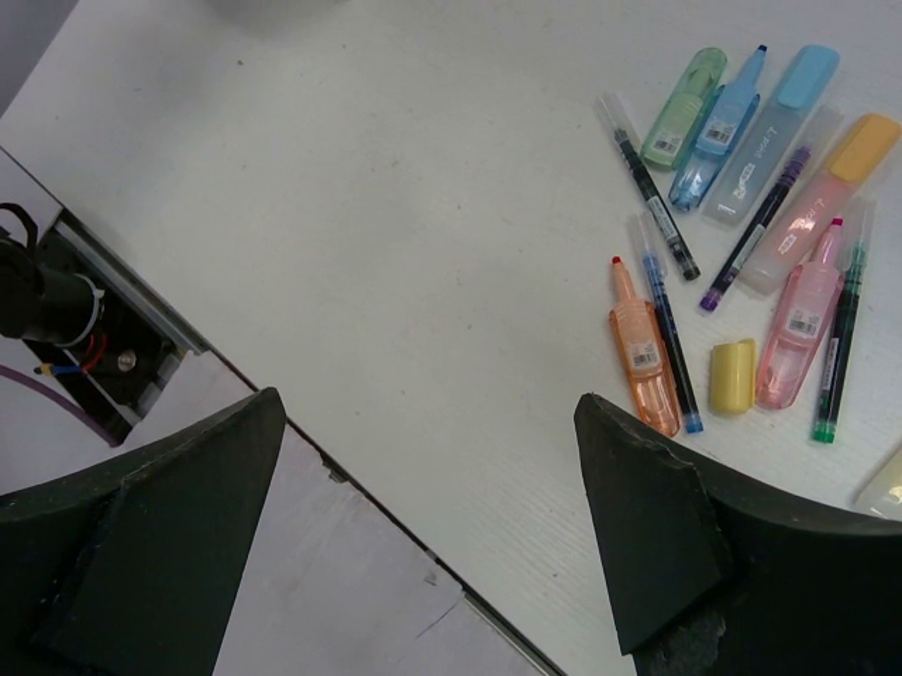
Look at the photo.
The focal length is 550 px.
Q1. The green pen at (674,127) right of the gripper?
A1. Yes.

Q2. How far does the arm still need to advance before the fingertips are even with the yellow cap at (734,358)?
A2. Still 10.9 cm.

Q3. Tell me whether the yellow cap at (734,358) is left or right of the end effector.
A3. I'm going with right.

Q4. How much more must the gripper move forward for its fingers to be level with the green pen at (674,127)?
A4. Around 24.8 cm forward.

